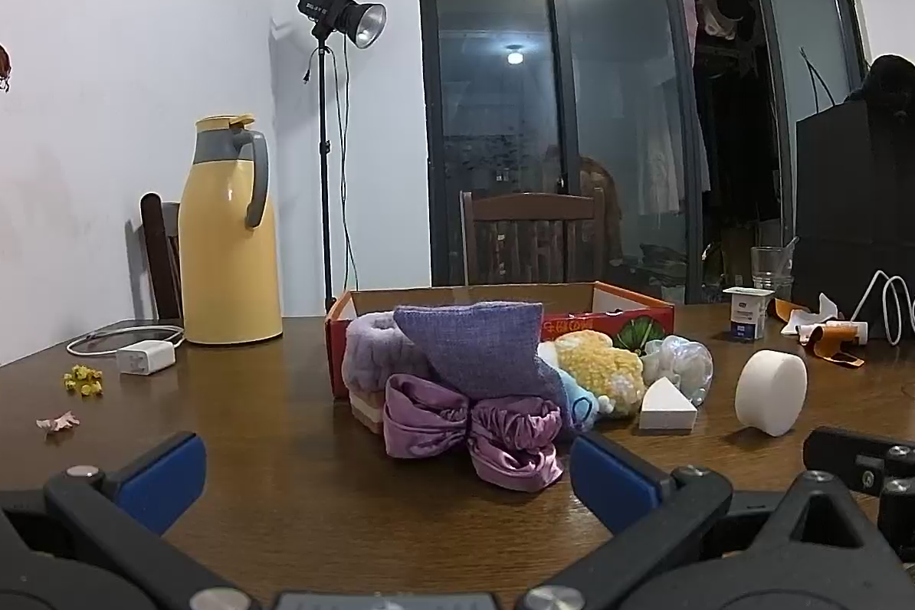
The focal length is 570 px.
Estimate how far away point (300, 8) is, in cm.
189.1
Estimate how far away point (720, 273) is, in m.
2.91
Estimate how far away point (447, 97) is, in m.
2.23
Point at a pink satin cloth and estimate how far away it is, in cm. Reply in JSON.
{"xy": [509, 436], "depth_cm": 31.9}
